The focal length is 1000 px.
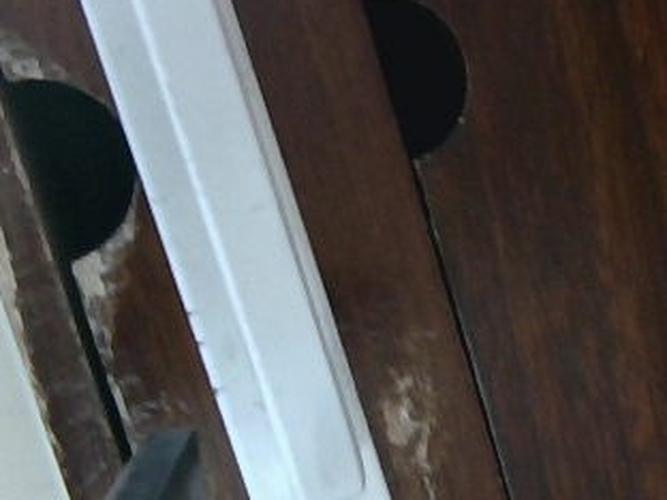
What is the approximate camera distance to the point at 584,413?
0.25 m

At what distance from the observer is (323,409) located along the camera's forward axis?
200 millimetres

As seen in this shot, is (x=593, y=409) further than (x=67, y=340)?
Yes

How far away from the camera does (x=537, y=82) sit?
0.781 feet

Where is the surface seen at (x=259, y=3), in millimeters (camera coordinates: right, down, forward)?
(-16, -55, 223)

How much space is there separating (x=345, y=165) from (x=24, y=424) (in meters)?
0.09

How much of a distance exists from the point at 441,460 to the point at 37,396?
0.09 metres

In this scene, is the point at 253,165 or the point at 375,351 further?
the point at 375,351

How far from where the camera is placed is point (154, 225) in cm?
22.1

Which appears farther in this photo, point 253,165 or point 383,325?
point 383,325

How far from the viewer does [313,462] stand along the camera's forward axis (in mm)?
205

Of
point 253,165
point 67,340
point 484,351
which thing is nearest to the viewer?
point 253,165

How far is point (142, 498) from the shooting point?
4.79 inches

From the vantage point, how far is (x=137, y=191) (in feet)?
0.72

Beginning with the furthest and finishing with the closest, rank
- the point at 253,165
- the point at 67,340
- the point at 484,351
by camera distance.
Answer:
the point at 484,351
the point at 67,340
the point at 253,165

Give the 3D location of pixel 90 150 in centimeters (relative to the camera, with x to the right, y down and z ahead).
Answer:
(-5.2, -2.2, 22.0)

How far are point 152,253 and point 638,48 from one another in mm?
127

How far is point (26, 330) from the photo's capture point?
0.721 ft

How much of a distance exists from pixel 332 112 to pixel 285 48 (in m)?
0.02

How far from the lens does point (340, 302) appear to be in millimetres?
232

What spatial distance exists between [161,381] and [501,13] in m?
0.12

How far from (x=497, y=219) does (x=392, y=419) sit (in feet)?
0.18

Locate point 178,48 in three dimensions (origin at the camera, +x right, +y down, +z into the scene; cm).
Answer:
(-2.8, -3.7, 18.6)
